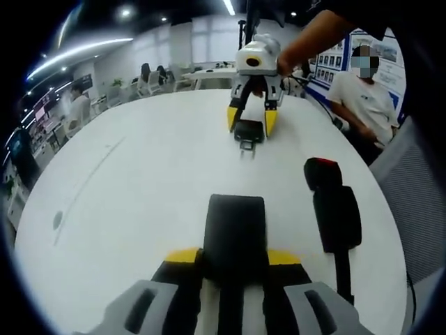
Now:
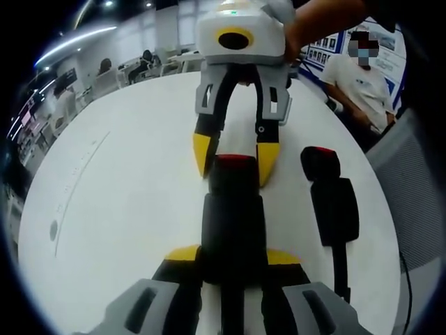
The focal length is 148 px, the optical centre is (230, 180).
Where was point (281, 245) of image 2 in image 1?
[282, 247]
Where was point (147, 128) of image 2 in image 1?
[160, 137]
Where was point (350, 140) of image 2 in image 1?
[354, 154]
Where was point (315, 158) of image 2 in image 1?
[316, 167]
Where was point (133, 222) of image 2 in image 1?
[140, 219]
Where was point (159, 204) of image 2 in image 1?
[167, 204]
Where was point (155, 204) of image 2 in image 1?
[163, 204]
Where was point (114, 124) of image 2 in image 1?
[129, 132]
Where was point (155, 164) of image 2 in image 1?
[166, 169]
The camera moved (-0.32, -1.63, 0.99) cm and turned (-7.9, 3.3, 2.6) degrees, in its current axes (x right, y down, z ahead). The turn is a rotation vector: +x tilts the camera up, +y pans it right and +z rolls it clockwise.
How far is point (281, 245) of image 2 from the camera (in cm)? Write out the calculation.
Match in image 1: (282, 247)
Lens distortion: too large to triangulate
Estimated depth ≈ 12.9 cm
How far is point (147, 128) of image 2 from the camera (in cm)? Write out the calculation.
Match in image 1: (160, 137)
Lens distortion: too large to triangulate
Estimated depth ≈ 24.2 cm
